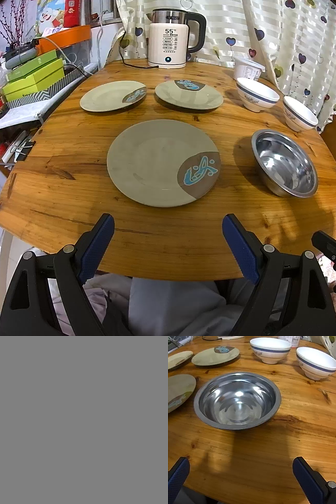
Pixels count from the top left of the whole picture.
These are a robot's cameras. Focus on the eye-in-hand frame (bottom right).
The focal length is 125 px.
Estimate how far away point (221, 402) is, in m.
0.213
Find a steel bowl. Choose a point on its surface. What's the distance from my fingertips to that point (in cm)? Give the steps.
Where the fingertips would meet: pixel (241, 455), depth ~ 12.9 cm
Steel bowl: pixel (237, 400), depth ~ 21.9 cm
Forward = object depth - fingertip depth = 21.9 - 12.9 = 9.0 cm
Right of the fingertips ~ -0.6 cm
Down from the fingertips ~ -7.5 cm
Straight-line distance = sqrt(forward**2 + right**2 + down**2) = sqrt(9.0**2 + (-0.6)**2 + (-7.5)**2) = 11.7 cm
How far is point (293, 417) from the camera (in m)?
0.196
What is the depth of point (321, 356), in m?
0.249
